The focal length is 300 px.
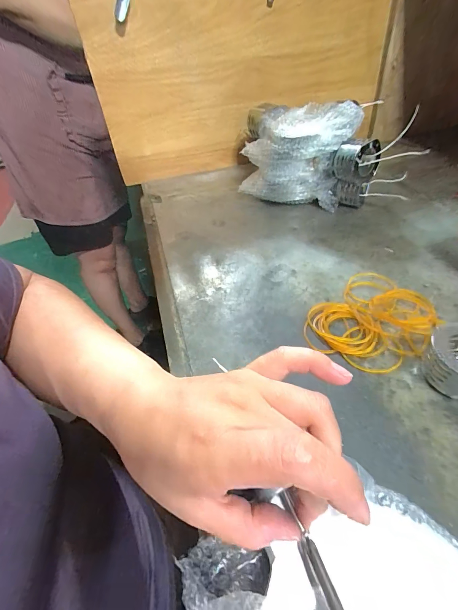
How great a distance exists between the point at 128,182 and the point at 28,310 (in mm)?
443

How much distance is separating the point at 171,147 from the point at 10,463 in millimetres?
590

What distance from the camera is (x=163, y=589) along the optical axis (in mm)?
267

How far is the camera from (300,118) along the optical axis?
18.32 inches

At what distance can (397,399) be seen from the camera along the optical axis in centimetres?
24.3

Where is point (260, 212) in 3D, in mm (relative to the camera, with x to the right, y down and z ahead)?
(52, -152, 495)

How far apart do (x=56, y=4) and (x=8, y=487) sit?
0.81 m

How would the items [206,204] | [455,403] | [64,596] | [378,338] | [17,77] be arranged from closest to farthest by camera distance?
[64,596] → [455,403] → [378,338] → [206,204] → [17,77]

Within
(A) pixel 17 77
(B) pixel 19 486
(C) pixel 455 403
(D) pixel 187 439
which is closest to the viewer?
(D) pixel 187 439

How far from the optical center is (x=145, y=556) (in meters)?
0.26

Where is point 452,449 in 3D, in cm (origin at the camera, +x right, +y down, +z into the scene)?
(15.8, 10.2, 21.5)

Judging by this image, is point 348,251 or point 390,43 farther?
point 390,43

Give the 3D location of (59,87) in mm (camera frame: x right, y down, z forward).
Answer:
(-407, -522, 725)

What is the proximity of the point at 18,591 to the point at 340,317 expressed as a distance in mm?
296

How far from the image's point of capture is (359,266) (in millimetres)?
366

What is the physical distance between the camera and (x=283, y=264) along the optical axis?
0.38m

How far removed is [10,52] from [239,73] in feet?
1.84

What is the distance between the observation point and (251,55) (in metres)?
0.54

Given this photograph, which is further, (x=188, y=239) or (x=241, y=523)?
(x=188, y=239)

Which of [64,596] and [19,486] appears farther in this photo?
[64,596]

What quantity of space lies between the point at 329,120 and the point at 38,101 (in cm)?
74.5

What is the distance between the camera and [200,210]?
1.684ft

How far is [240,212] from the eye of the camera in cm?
50.1
